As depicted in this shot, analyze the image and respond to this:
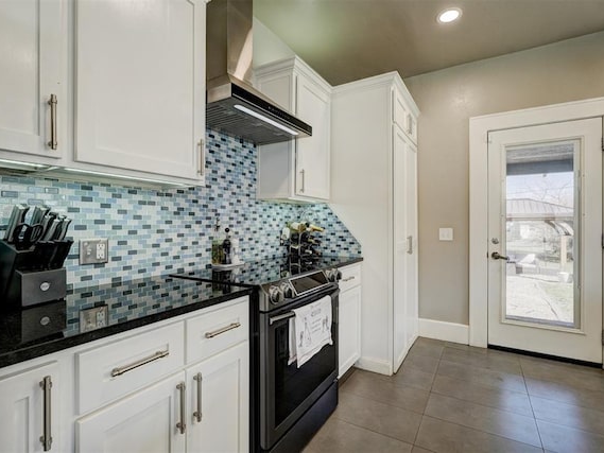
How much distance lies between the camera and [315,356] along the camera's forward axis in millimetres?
1842

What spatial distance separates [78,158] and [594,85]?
376cm

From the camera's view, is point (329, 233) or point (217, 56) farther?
point (329, 233)

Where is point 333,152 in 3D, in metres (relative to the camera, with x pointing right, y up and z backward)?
(0.29, 0.66, -2.77)

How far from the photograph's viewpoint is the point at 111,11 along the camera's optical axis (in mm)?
1222

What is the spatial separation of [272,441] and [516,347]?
8.52ft

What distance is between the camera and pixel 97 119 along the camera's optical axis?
1181 millimetres

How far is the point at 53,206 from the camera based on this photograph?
1341 millimetres

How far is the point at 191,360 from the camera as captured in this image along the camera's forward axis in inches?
47.4

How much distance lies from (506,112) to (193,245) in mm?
3049

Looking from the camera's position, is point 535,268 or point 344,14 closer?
point 344,14

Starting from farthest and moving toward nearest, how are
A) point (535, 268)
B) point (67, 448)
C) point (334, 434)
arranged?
1. point (535, 268)
2. point (334, 434)
3. point (67, 448)

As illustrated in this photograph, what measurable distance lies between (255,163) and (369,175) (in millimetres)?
943

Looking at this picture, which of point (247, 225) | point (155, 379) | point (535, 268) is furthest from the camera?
point (535, 268)

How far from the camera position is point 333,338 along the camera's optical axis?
2051 mm

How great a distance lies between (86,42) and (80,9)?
4.3 inches

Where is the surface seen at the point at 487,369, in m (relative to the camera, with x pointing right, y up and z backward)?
(1.56, -1.20, -2.59)

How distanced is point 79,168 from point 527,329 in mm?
3570

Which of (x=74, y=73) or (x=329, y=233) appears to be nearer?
(x=74, y=73)

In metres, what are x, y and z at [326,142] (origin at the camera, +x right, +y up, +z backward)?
(0.21, 0.72, -2.71)

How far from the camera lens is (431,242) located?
332 cm

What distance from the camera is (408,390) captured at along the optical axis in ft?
7.48

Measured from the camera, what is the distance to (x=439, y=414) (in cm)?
199
